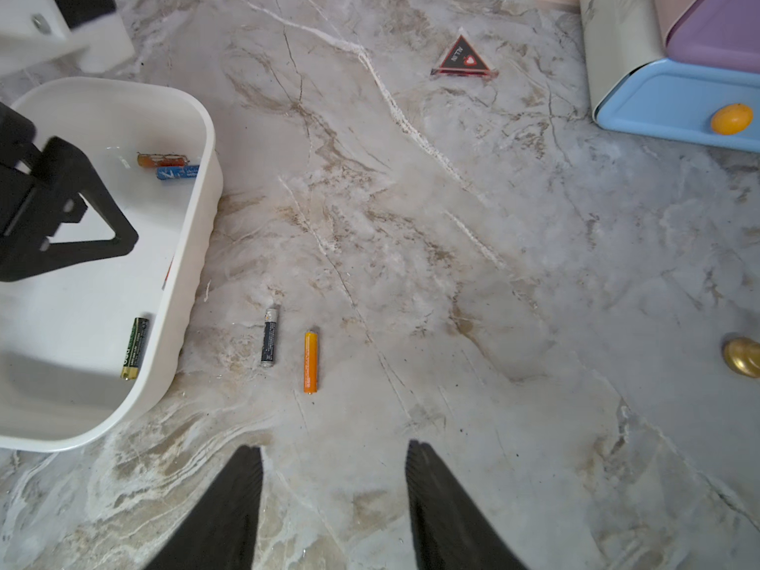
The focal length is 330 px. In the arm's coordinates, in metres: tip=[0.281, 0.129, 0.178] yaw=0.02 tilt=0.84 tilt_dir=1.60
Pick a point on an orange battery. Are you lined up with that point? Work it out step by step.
Orange battery: pixel (310, 377)
Where the gripper would land, going straight down: (337, 430)
Error right in the picture ≈ -0.020 m
Error up in the picture ≈ 0.034 m
Picture right, in the arm's axes = (cos(yaw), sin(yaw)) = (cos(0.02), sin(0.02)) = (1.000, 0.020)
Picture up, in the arm's axes = (-sin(yaw), cos(yaw)) = (-0.020, 1.000)
Move = error right × picture right + error up × picture up = -0.020 × (1.000, 0.020) + 0.034 × (-0.020, 1.000) = (-0.021, 0.034) m
New position = tip + move = (0.281, 0.129) + (-0.021, 0.034) = (0.260, 0.163) m
Length of the move = √((-0.021)² + 0.034²) = 0.040 m
Lined up (within 0.02 m)? 0.040 ≥ 0.02, so no
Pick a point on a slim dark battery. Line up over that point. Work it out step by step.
Slim dark battery: pixel (271, 317)
Where the gripper would land, going straight down: (337, 430)
Error right in the picture ≈ -0.053 m
Error up in the picture ≈ 0.077 m
Picture right, in the arm's axes = (cos(yaw), sin(yaw)) = (cos(0.02), sin(0.02)) = (1.000, 0.020)
Picture up, in the arm's axes = (-sin(yaw), cos(yaw)) = (-0.020, 1.000)
Move = error right × picture right + error up × picture up = -0.053 × (1.000, 0.020) + 0.077 × (-0.020, 1.000) = (-0.055, 0.076) m
New position = tip + move = (0.281, 0.129) + (-0.055, 0.076) = (0.226, 0.205) m
Length of the move = √((-0.055)² + 0.076²) = 0.094 m
Lined up before moving (within 0.02 m)? 0.094 ≥ 0.02, so no
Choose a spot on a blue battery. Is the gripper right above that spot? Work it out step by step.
Blue battery: pixel (165, 173)
Where the gripper would land, going straight down: (337, 430)
Error right in the picture ≈ -0.158 m
Error up in the picture ≈ 0.199 m
Picture right, in the arm's axes = (cos(yaw), sin(yaw)) = (cos(0.02), sin(0.02)) = (1.000, 0.020)
Picture up, in the arm's axes = (-sin(yaw), cos(yaw)) = (-0.020, 1.000)
Move = error right × picture right + error up × picture up = -0.158 × (1.000, 0.020) + 0.199 × (-0.020, 1.000) = (-0.162, 0.196) m
New position = tip + move = (0.281, 0.129) + (-0.162, 0.196) = (0.119, 0.325) m
Length of the move = √((-0.162)² + 0.196²) = 0.254 m
Lined up (within 0.02 m)? 0.254 ≥ 0.02, so no
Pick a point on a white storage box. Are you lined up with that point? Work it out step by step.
White storage box: pixel (1, 361)
Where the gripper would land, going straight down: (337, 430)
Error right in the picture ≈ -0.261 m
Error up in the picture ≈ 0.042 m
Picture right, in the arm's axes = (cos(yaw), sin(yaw)) = (cos(0.02), sin(0.02)) = (1.000, 0.020)
Picture up, in the arm's axes = (-sin(yaw), cos(yaw)) = (-0.020, 1.000)
Move = error right × picture right + error up × picture up = -0.261 × (1.000, 0.020) + 0.042 × (-0.020, 1.000) = (-0.262, 0.037) m
New position = tip + move = (0.281, 0.129) + (-0.262, 0.037) = (0.019, 0.166) m
Length of the move = √((-0.262)² + 0.037²) = 0.265 m
Lined up (within 0.02 m)? 0.265 ≥ 0.02, so no
